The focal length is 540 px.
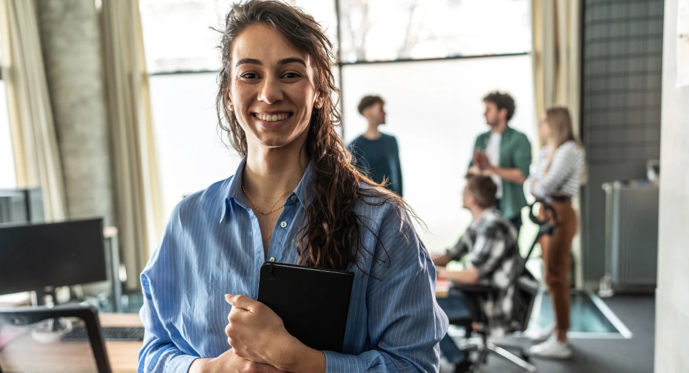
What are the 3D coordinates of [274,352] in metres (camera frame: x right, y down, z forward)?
(-0.11, 0.26, 0.84)

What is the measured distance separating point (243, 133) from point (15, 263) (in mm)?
1741

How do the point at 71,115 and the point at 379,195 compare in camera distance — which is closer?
the point at 379,195

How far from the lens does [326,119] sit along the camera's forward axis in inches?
40.6

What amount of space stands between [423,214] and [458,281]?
2238 millimetres

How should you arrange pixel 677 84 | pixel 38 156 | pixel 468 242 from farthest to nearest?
pixel 38 156, pixel 468 242, pixel 677 84

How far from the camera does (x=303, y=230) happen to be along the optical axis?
36.7 inches

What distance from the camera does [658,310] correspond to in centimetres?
185

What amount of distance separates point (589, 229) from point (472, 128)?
132 centimetres

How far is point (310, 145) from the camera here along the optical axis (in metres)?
1.03

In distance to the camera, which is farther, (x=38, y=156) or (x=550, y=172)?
(x=38, y=156)

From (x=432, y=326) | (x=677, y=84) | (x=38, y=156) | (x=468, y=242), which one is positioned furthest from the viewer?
(x=38, y=156)

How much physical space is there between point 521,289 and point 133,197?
142 inches

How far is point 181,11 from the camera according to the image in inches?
198

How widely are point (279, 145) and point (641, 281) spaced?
170 inches

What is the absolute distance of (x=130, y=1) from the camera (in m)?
4.77

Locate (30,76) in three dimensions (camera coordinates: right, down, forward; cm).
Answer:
(-249, -87, 425)

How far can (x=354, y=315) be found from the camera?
910 mm

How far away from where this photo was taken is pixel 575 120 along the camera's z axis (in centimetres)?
439

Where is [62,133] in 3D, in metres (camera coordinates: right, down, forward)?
(-2.46, -0.46, 4.68)

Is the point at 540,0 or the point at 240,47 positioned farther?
the point at 540,0

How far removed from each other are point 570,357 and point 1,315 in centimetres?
314

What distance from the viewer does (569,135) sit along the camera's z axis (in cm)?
340
